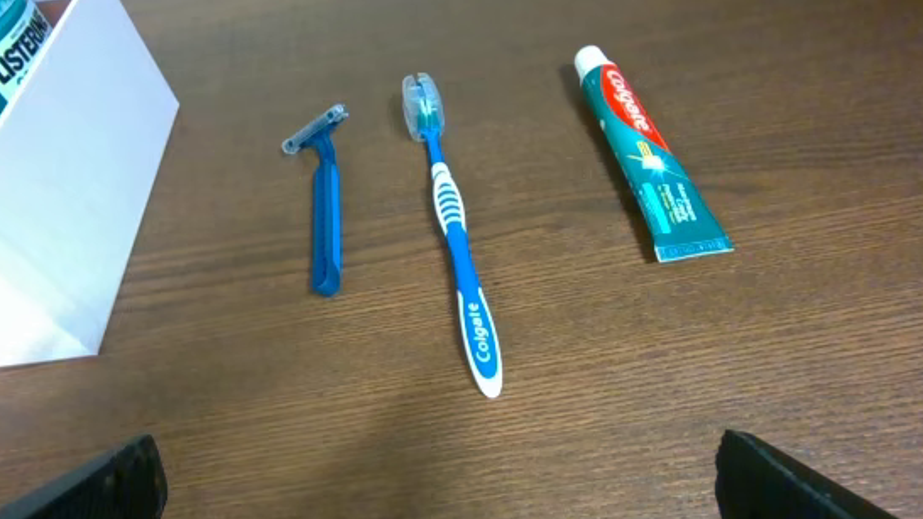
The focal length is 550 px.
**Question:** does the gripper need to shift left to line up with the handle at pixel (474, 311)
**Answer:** no

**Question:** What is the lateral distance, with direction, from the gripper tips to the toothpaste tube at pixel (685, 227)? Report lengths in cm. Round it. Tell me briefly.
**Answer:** Approximately 11 cm to the right.

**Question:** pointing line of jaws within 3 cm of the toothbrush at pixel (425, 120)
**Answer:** yes

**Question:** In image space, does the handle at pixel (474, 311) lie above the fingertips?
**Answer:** Yes.

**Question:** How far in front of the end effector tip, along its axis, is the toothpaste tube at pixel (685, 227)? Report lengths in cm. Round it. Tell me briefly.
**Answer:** The toothpaste tube at pixel (685, 227): 16 cm.

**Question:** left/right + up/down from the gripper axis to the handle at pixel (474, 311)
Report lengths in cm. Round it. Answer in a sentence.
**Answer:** It's 2 cm to the right and 4 cm down in the gripper's frame.

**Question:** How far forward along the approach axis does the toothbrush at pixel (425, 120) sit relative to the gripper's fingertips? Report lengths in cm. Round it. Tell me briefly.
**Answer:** Estimated 24 cm.

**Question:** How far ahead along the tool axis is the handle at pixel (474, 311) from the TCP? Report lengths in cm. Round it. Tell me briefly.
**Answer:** Around 13 cm forward.

